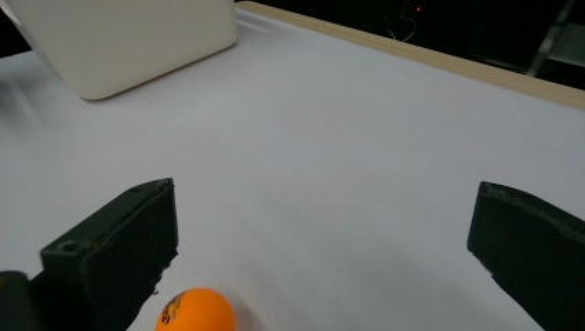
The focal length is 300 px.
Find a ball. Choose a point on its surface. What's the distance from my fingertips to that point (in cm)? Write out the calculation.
Where the fingertips would meet: at (315, 182), depth ≈ 11.2 cm
Ball: at (195, 311), depth ≈ 14.9 cm
Ahead = object depth − fingertip depth = 14.9 − 11.2 = 3.7 cm
Right of the fingertips ≈ -5.7 cm
Down from the fingertips ≈ 6.6 cm
Total distance = √(ahead² + right² + down²) = √(3.7² + (-5.7)² + 6.6²) = 9.5 cm
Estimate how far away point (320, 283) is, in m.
0.191
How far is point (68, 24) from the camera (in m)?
0.301
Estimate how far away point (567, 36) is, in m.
1.163
